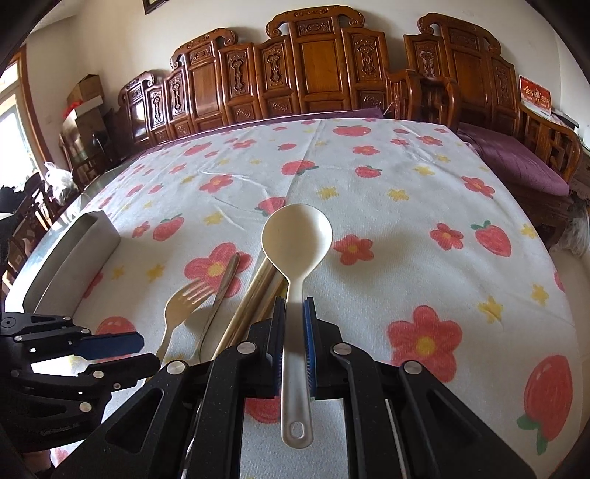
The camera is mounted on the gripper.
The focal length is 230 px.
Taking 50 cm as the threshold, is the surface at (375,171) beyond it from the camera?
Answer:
No.
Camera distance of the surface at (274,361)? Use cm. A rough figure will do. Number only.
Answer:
8
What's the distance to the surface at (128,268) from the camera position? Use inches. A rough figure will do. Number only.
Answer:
9
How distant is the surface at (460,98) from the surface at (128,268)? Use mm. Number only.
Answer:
817
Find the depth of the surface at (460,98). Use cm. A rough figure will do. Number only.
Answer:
39
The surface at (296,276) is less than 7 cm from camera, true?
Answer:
No.
